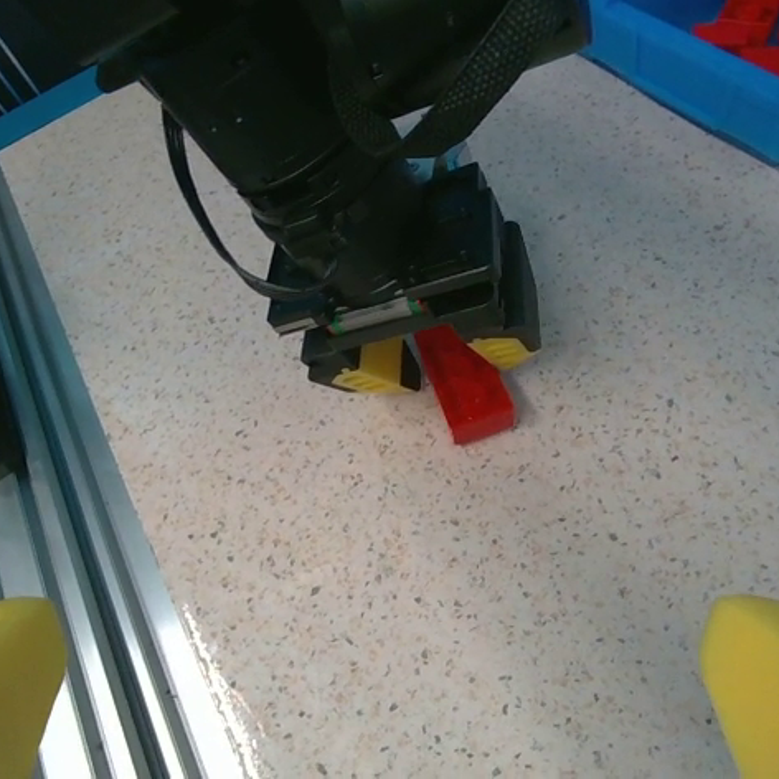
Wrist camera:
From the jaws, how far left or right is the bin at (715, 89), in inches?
Something like 7.4 in right.
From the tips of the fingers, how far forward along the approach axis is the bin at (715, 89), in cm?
32.1 cm along the approach axis.
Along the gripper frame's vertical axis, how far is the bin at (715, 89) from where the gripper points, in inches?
Move 2.5 in up.
